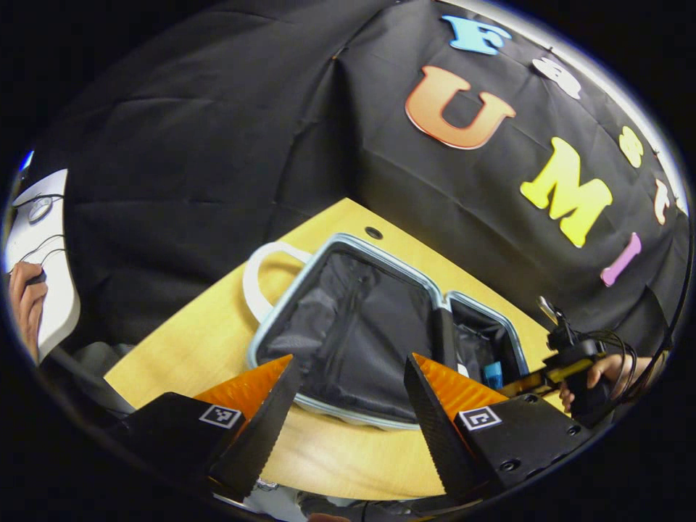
In this photo, of the white handle located at (254, 278) and the spot at pixel (318, 157), the more distant one is the spot at pixel (318, 157).
In this photo, of the spot at pixel (339, 352) and the blue bottle located at (493, 375), the more distant one is the blue bottle located at (493, 375).
In this photo, of the yellow table located at (215, 325) and the spot at pixel (293, 154), the more distant one is the spot at pixel (293, 154).
In this photo, of the spot at pixel (430, 170) and the spot at pixel (332, 286), the more distant one is the spot at pixel (430, 170).
